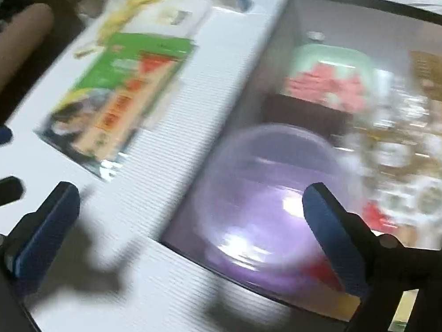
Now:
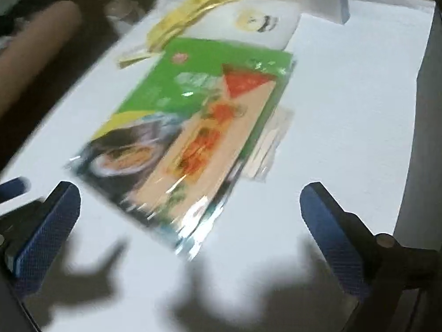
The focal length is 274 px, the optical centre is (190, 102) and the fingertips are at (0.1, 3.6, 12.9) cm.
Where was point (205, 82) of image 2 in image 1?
[129, 65]
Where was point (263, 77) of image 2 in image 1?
[166, 58]
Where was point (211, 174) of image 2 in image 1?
[122, 126]
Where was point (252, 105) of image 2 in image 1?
[155, 78]
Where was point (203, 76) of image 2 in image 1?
[128, 61]
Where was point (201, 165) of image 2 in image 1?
[115, 121]
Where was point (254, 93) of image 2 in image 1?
[157, 70]
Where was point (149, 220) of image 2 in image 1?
[83, 158]
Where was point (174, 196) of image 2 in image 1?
[99, 141]
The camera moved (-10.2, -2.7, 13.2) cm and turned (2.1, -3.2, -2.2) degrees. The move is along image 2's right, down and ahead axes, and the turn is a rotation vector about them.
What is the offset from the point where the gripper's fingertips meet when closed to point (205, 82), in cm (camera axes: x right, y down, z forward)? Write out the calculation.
Same point in image 1: (129, 65)
Lens distortion: small
With the camera's turn undone = (129, 65) rotated by (-2.1, 3.2, 2.2) degrees = (146, 74)
Disparity in x = 146 - 205 = -59 px
Pixels from centre = 146 - 190 = -44 px
Depth = (focal length * move right - pixels from centre * move ahead) / disparity = (274 * (-10.2) - (-44) * 13.2) / (-59) = (-2794.8 - (-580.8)) / (-59) = -2214 / (-59) = 37.5 cm
Right of the camera = (x - centre x) * depth / focal length = (205 - 190) * 37.5 / 274 = 2.1 cm
Down from the camera = (y - centre y) * depth / focal length = (82 - 102) * 37.5 / 274 = -2.7 cm
From the fingertips = (right, down, depth) - fingertips = (2.1, -2.7, 37.5) - (0.1, 3.6, 12.9) = (2.0, -6.3, 24.6) cm
Between the fingers? no
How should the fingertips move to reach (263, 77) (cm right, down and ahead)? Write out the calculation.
Same point in image 1: (166, 58)
Lens distortion: small
With the camera's turn undone = (166, 58) rotated by (-2.1, 3.2, 2.2) degrees = (183, 68)
Disparity in x = 183 - 263 = -80 px
Pixels from centre = 183 - 190 = -7 px
Depth = (focal length * move right - pixels from centre * move ahead) / disparity = (274 * (-10.2) - (-7) * 13.2) / (-80) = (-2794.8 - (-92.4)) / (-80) = -2702.4 / (-80) = 33.8 cm
Right of the camera: about 9.3 cm
Down from the camera: about -3.2 cm
From the fingertips = (right, down, depth) - fingertips = (9.3, -3.2, 33.8) - (0.1, 3.6, 12.9) = (9.2, -6.8, 20.9) cm
Between the fingers? no
